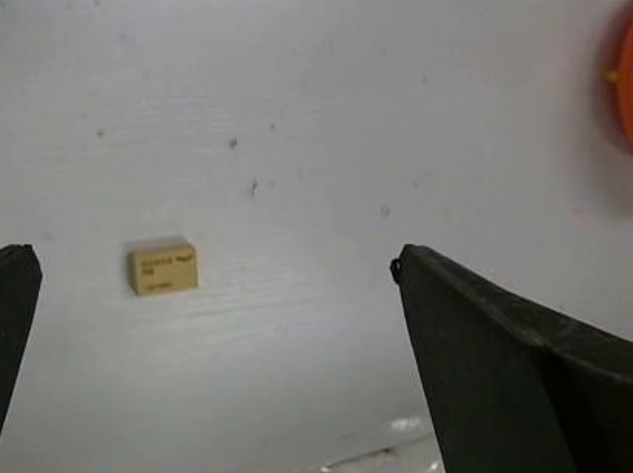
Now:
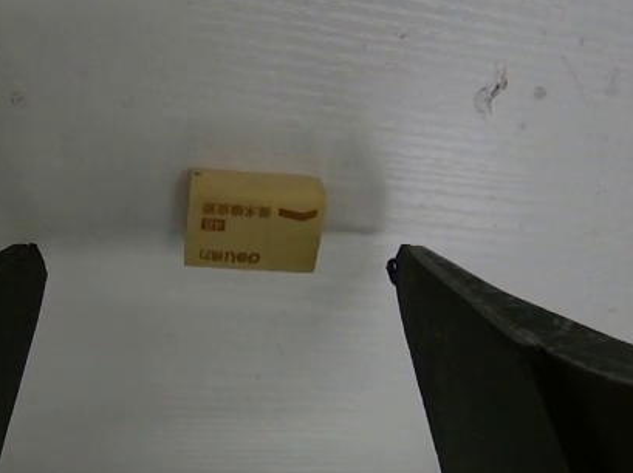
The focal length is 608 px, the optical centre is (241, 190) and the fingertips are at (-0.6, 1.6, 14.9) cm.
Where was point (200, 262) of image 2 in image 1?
[144, 292]
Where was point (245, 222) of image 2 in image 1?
[162, 267]
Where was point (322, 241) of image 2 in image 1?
[198, 271]
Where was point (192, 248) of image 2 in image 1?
[140, 286]
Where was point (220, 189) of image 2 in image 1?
[146, 254]
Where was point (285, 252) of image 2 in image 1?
[183, 278]
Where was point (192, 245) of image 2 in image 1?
[139, 284]
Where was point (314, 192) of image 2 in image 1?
[189, 247]
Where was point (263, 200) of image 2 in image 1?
[167, 254]
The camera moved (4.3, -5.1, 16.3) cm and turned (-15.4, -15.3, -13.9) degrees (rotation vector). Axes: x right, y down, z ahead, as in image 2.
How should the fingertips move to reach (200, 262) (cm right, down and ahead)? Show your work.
Same point in image 1: (144, 292)
Lens distortion: small
With the camera's turn undone = (144, 292) rotated by (15.4, 15.3, 13.9) degrees = (305, 122)
Disparity in y = 122 - 262 = -140 px
Pixels from centre = 122 - 190 = -68 px
Depth = (focal length × move down - pixels from centre × move ahead) / disparity = (608 × (-5.1) - (-68) × 16.3) / (-140) = (-3100.8 - (-1108.4)) / (-140) = -1992.4 / (-140) = 14.2 cm
Right of the camera = (x - centre x) × depth / focal length = (200 - 241) × 14.2 / 608 = -1.0 cm
Down from the camera = (y - centre y) × depth / focal length = (262 - 190) × 14.2 / 608 = 1.7 cm
Offset = (right, down, depth) - fingertips = (-1.0, 1.7, 14.2) - (-0.6, 1.6, 14.9) = (-0.4, 0.1, -0.7) cm
Between the fingers? yes
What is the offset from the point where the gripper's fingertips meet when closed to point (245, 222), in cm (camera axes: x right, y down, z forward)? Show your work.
Same point in image 1: (162, 267)
Lens distortion: small
With the camera's turn undone = (162, 267) rotated by (15.4, 15.3, 13.9) degrees = (329, 102)
Disparity in y = 102 - 222 = -120 px
Pixels from centre = 102 - 190 = -88 px
Depth = (focal length × move down - pixels from centre × move ahead) / disparity = (608 × (-5.1) - (-88) × 16.3) / (-120) = (-3100.8 - (-1434.4)) / (-120) = -1666.4 / (-120) = 13.9 cm
Right of the camera = (x - centre x) × depth / focal length = (245 - 241) × 13.9 / 608 = 0.1 cm
Down from the camera = (y - centre y) × depth / focal length = (222 - 190) × 13.9 / 608 = 0.7 cm
Offset = (right, down, depth) - fingertips = (0.1, 0.7, 13.9) - (-0.6, 1.6, 14.9) = (0.7, -0.9, -1.0) cm
Between the fingers? maybe
